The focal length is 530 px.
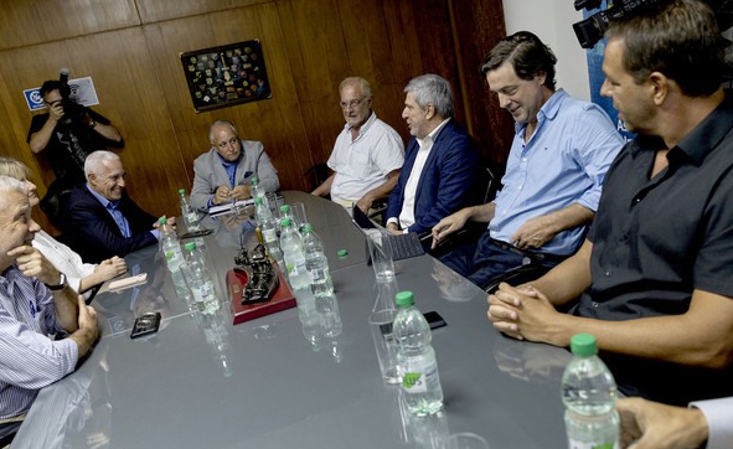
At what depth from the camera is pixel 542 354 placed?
119 cm

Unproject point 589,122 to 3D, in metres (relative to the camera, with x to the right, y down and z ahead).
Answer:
(0.86, -0.40, 2.06)

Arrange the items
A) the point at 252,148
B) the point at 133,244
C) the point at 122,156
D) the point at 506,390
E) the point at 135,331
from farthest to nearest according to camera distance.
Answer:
the point at 122,156, the point at 252,148, the point at 133,244, the point at 135,331, the point at 506,390

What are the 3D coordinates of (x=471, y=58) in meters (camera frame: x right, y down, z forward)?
(1.05, -1.65, 5.31)

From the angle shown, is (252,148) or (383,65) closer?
(252,148)

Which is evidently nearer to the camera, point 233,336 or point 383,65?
point 233,336

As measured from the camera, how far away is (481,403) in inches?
41.5

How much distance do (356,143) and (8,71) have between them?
3281 mm

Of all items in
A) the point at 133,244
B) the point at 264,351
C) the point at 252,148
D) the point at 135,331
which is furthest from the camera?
the point at 252,148

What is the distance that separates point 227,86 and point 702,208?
4.64m

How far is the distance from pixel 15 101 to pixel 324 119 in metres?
2.77

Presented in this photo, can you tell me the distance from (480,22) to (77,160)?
3863mm

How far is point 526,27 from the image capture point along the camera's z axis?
427 cm

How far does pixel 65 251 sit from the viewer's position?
107 inches

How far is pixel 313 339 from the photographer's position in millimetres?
1484

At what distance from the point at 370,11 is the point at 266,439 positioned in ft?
16.1

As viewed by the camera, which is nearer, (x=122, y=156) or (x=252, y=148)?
(x=252, y=148)

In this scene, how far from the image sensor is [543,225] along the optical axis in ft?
6.77

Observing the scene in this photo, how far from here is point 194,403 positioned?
1.28 m

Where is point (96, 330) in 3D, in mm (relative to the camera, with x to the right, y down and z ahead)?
(-900, 353, 1783)

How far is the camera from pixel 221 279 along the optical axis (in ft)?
7.11

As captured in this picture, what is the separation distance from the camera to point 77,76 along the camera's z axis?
4845mm

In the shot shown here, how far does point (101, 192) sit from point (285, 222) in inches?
70.8
